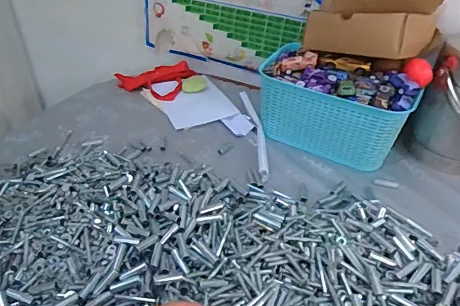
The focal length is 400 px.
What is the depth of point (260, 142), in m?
0.82
